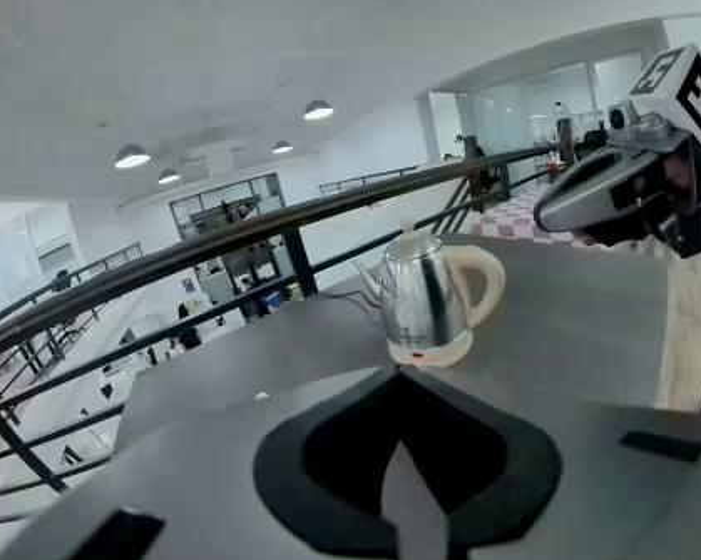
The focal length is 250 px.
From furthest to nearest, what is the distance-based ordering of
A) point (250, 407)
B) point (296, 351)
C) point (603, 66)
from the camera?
1. point (603, 66)
2. point (296, 351)
3. point (250, 407)

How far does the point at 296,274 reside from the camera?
0.889 metres

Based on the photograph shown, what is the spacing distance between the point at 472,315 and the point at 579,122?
510.9cm

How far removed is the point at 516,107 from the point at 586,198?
5.300 m

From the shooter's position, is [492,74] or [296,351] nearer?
[296,351]

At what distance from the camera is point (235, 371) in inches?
21.40

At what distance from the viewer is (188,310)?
621.6 cm

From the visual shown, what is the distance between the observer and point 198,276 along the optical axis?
21.418ft

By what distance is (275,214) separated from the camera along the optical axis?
0.794 metres

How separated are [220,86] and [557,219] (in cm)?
498.3

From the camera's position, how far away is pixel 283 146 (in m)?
5.354

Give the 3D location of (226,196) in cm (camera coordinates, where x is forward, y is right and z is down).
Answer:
(626.9, -333.6, -210.9)

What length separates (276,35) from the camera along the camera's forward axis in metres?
2.445

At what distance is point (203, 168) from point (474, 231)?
6490 millimetres

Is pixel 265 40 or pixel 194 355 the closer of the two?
pixel 194 355

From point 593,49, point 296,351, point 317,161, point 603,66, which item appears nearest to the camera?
point 296,351

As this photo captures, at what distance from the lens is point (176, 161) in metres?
4.938

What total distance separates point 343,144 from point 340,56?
2317mm

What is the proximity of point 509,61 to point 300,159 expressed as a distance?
5290mm

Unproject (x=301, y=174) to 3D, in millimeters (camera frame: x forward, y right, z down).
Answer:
(6453, -1371, -2797)

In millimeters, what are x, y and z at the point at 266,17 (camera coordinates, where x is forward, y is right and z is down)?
(2084, -1182, -3103)

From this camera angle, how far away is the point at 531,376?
1.029 feet

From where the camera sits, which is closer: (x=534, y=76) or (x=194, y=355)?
(x=194, y=355)
